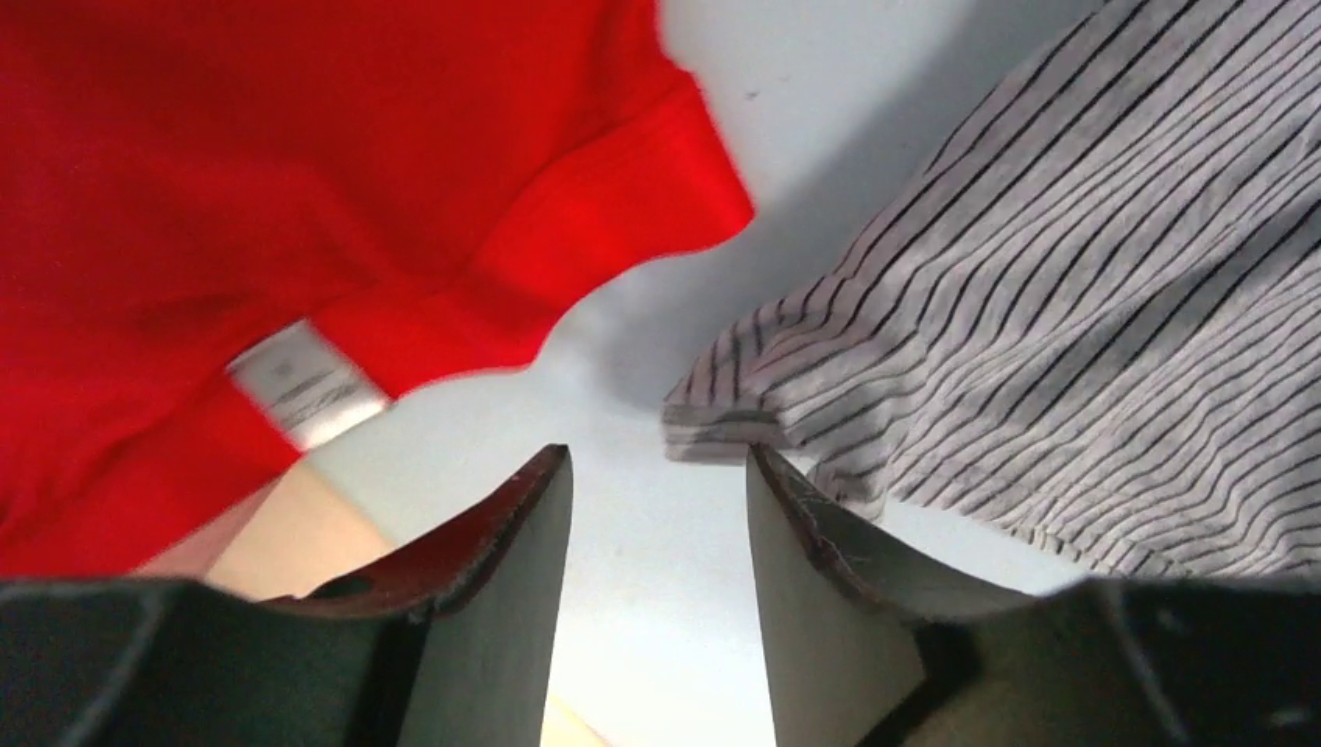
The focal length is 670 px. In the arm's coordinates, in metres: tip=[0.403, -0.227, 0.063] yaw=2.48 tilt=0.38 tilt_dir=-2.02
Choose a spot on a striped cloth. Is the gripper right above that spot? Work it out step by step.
Striped cloth: at (1038, 372)
Spot straight below the gripper: (666, 407)
Error right in the image: about 0.093 m
Error up in the image: about 0.008 m
Image right, in the arm's axes = (cos(yaw), sin(yaw)) = (cos(2.48), sin(2.48)) = (-0.789, 0.614)
Image up, in the arm's axes = (-sin(yaw), cos(yaw)) = (-0.614, -0.789)
Move = error right * image right + error up * image up = 0.093 * (-0.789, 0.614) + 0.008 * (-0.614, -0.789) = (-0.078, 0.051) m
New position = tip + move = (0.403, -0.227) + (-0.078, 0.051) = (0.325, -0.176) m
Length of the move = sqrt((-0.078)^2 + 0.051^2) = 0.093 m
Lined up (within 0.02 m)? 0.093 >= 0.02, so no
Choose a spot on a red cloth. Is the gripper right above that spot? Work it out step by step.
Red cloth: at (387, 170)
Spot straight below the gripper: (666, 407)
Error right in the image: about -0.054 m
Error up in the image: about 0.061 m
Image right, in the arm's axes = (cos(yaw), sin(yaw)) = (cos(2.48), sin(2.48)) = (-0.789, 0.614)
Image up, in the arm's axes = (-sin(yaw), cos(yaw)) = (-0.614, -0.789)
Move = error right * image right + error up * image up = -0.054 * (-0.789, 0.614) + 0.061 * (-0.614, -0.789) = (0.005, -0.081) m
New position = tip + move = (0.403, -0.227) + (0.005, -0.081) = (0.408, -0.308) m
Length of the move = sqrt(0.005^2 + (-0.081)^2) = 0.081 m
Lined up (within 0.02 m)? 0.081 >= 0.02, so no
